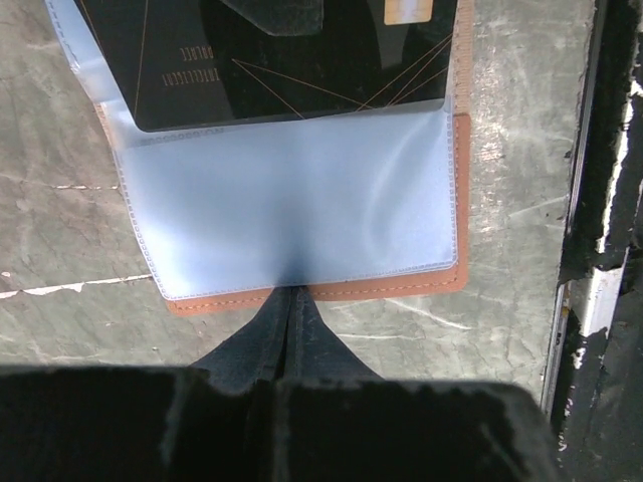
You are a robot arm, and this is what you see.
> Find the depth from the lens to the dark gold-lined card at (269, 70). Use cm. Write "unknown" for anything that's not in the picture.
around 10.8 centimetres
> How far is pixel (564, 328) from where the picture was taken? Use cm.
around 16.2 centimetres
